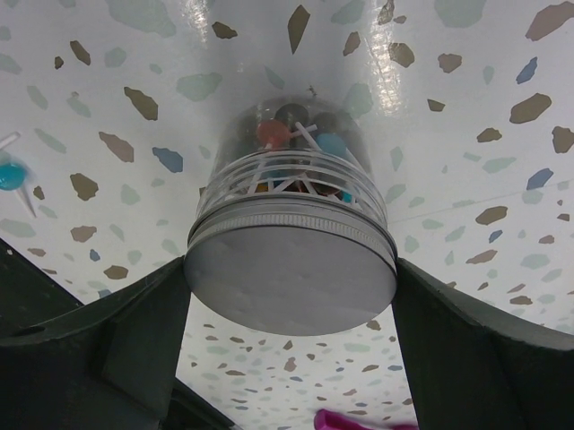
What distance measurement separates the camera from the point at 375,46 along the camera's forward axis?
153mm

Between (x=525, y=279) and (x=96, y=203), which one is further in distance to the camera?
(x=525, y=279)

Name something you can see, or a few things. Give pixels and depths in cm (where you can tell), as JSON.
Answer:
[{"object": "small glass jar", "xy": [291, 161]}, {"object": "grey metal lid", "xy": [291, 279], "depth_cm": 12.4}]

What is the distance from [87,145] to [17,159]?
0.042m

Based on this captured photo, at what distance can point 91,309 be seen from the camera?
88mm

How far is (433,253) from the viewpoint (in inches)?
9.62

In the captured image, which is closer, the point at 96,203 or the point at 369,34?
the point at 369,34

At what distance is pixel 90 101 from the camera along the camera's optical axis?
0.551ft

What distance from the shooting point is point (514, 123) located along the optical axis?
17.8 cm

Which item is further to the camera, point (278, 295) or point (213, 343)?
point (213, 343)

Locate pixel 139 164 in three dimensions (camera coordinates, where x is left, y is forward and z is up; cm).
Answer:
(8.5, 19.2, 3.1)

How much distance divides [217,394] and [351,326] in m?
0.320

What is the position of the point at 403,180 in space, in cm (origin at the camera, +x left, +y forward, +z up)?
(-6.2, 20.2, 2.3)

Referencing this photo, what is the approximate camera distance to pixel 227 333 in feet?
1.022

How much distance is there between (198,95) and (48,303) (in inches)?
8.63

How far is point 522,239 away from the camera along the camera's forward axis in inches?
9.29

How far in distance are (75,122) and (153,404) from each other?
0.468ft

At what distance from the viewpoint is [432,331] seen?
0.101 metres
